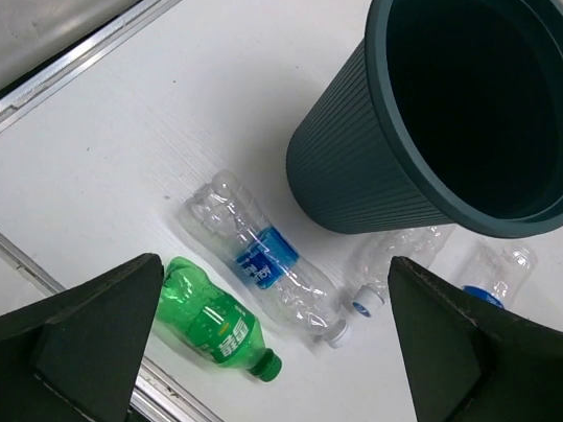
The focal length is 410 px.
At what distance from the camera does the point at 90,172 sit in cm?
42.6

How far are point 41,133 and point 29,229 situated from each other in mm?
99

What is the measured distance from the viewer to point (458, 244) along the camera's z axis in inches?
22.60

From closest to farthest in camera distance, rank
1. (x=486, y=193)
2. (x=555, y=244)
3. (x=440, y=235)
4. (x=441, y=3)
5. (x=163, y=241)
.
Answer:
(x=441, y=3) → (x=486, y=193) → (x=163, y=241) → (x=440, y=235) → (x=555, y=244)

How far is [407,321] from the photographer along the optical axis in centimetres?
12.5

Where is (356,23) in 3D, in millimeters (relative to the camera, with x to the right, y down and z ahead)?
(107, -266, 582)

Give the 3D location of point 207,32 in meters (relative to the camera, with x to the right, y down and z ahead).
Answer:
(-0.090, -0.216, 0.500)

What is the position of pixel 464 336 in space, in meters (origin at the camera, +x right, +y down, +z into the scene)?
(0.038, 0.026, 0.083)

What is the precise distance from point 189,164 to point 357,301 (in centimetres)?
24.6

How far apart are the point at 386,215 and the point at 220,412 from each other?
26.7 cm

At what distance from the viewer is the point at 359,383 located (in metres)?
0.485

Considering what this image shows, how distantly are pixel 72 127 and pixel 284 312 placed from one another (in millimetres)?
296

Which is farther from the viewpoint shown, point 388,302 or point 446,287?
point 388,302

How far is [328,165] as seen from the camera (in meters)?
0.389

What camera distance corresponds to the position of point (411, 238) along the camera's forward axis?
1.793ft

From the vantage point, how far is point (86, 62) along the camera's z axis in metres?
0.450

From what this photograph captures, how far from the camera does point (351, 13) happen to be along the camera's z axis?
583mm

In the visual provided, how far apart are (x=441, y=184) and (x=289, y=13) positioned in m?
0.384

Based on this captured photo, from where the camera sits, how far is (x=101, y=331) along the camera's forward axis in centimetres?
10.6

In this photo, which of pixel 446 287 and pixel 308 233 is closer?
pixel 446 287

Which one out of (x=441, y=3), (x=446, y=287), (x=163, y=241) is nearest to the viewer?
(x=446, y=287)

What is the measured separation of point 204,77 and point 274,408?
0.387 m

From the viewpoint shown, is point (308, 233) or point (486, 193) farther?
point (308, 233)
